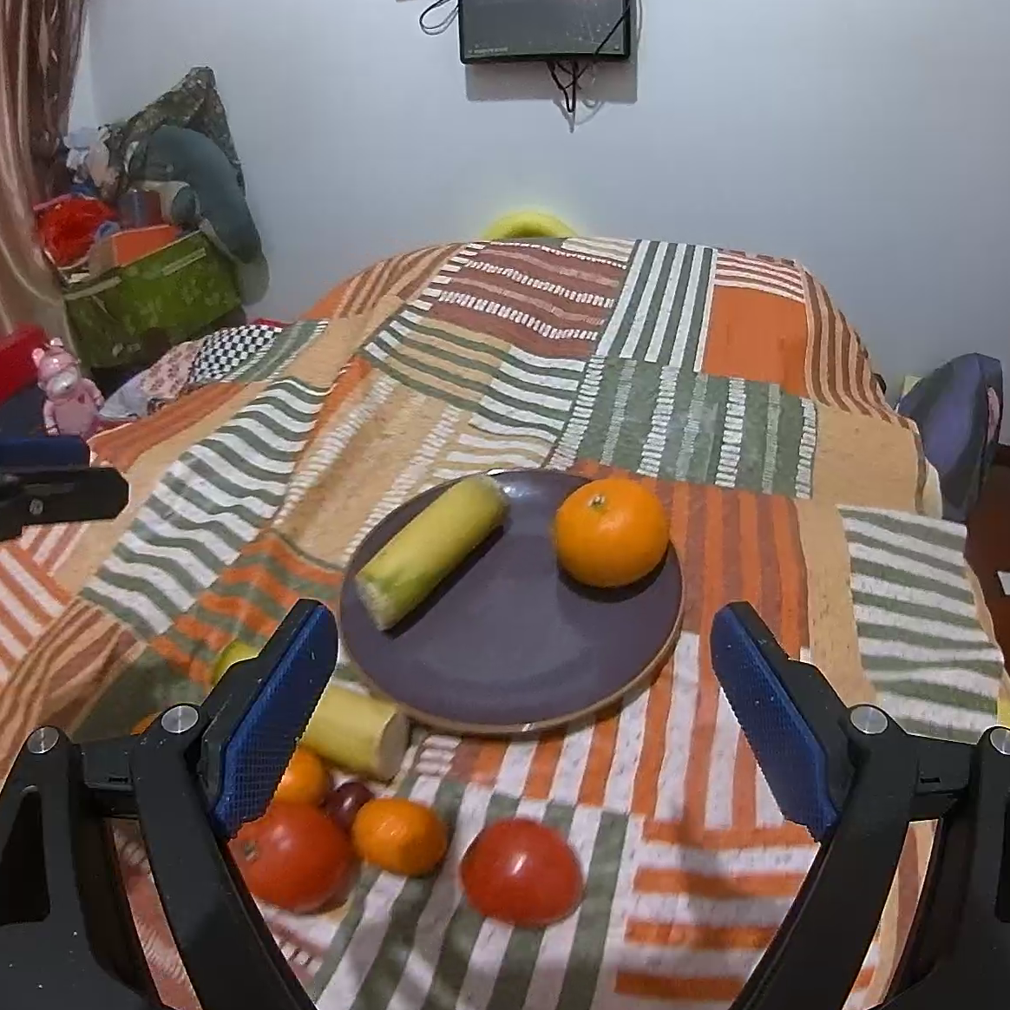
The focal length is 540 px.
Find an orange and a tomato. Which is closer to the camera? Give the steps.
Orange: at (611, 532), depth ≈ 27.3 cm
Tomato: at (519, 873), depth ≈ 14.5 cm
Depths: 14.5 < 27.3
Closer: tomato
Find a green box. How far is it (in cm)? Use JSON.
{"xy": [177, 289], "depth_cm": 125.3}
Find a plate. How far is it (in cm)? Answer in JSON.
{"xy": [509, 649], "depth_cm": 26.6}
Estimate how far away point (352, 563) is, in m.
0.309
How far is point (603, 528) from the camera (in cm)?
27.4
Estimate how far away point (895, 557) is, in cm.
29.8
